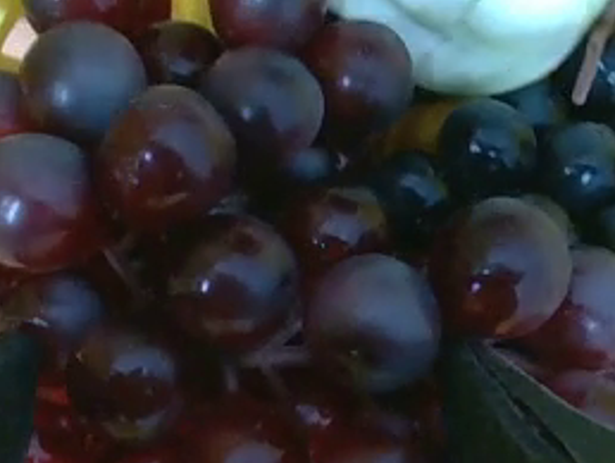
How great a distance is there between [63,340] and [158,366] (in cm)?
1.6

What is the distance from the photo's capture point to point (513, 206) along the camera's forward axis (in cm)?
14.6

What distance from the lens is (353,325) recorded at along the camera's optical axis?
133 mm

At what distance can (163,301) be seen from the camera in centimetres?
13.7

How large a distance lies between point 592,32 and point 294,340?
9.2 centimetres

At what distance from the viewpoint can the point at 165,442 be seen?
14.0 cm

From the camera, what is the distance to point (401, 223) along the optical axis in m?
0.160

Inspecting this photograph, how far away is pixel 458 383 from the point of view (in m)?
0.134

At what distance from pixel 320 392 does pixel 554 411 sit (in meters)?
0.041

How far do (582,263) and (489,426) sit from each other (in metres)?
0.047

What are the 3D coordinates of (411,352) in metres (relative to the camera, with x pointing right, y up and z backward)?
(0.015, -0.017, -0.134)

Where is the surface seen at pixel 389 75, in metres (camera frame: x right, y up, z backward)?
(0.014, 0.026, -0.158)

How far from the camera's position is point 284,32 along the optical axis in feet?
0.510

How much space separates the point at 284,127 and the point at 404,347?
0.126 ft

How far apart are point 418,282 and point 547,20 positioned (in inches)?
2.39

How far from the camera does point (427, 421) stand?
14.0cm

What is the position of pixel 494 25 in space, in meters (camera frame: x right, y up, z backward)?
(0.034, 0.037, -0.169)

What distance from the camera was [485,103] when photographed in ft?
0.572
